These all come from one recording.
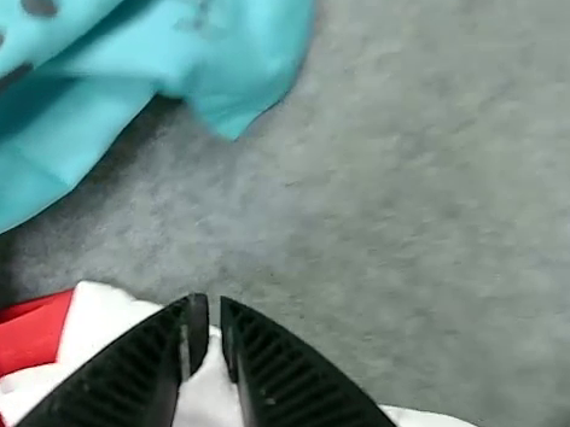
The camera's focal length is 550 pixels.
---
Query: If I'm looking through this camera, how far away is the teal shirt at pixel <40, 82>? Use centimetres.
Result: 17.2
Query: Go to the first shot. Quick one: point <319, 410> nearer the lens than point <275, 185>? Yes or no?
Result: Yes
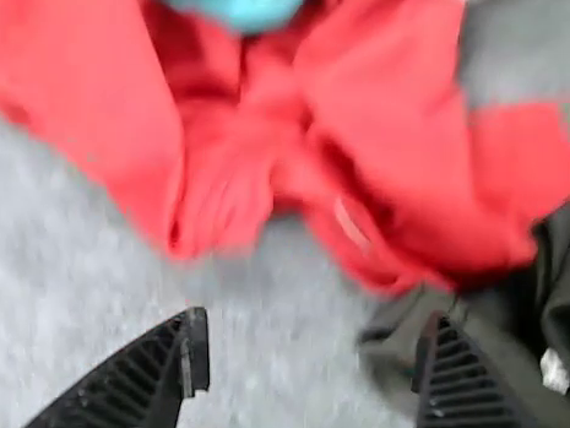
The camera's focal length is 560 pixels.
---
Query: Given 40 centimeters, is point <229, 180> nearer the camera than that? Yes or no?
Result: Yes
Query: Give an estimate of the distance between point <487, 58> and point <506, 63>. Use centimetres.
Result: 0.8
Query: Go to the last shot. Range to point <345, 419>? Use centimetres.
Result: 24.7
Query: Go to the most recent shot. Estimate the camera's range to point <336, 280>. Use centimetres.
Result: 23.9
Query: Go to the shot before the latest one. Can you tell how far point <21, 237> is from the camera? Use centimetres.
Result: 21.1
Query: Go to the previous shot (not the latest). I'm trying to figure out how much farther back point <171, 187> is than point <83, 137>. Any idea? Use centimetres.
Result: 4.6
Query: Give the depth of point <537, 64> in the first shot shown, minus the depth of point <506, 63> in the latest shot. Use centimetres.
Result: 4.3
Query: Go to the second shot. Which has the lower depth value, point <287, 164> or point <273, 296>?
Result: point <287, 164>
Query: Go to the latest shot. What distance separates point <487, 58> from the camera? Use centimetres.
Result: 23.5
